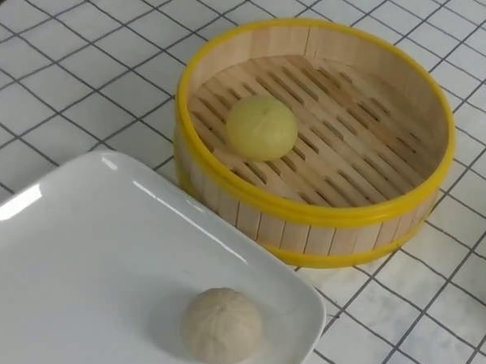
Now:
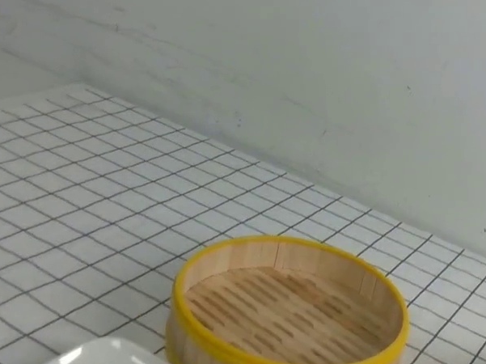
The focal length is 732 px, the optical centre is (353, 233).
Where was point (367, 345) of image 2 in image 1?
[404, 166]
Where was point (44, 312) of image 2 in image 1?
[38, 107]
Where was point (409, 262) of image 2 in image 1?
[469, 44]
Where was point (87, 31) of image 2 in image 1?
out of view
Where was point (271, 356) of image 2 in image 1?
[291, 179]
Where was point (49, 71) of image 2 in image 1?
out of view
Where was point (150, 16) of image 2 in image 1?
out of view
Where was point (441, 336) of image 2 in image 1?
out of view
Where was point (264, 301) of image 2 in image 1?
[288, 103]
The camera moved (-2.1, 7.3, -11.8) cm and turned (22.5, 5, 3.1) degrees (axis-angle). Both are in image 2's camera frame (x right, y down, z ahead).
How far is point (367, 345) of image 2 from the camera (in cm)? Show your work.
Match in image 1: (404, 166)
Lens distortion: small
With the camera's turn undone = (404, 166) rotated by (-22.5, -5, -3.1) degrees = (344, 459)
Shift in y = 459 − 345 = 114 px
Pixels from centre = 459 − 233 = 226 px
Depth = (focal length × move down − pixels from centre × move ahead) ÷ shift = (732 × 7.3 − 226 × (-11.8)) ÷ 114 = (5343.6 − (-2666.8)) ÷ 114 = 8010.4 ÷ 114 = 70.3 cm
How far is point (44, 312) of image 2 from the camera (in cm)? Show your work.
Match in image 1: (38, 107)
Lens distortion: small
With the camera's turn undone = (38, 107) rotated by (-22.5, -5, -3.1) degrees = (-46, 420)
Shift in y = 420 − 312 = 108 px
Pixels from centre = 420 − 233 = 187 px
Depth = (focal length × move down − pixels from centre × move ahead) ÷ shift = (732 × 7.3 − 187 × (-11.8)) ÷ 108 = (5343.6 − (-2206.6)) ÷ 108 = 7550.2 ÷ 108 = 69.9 cm
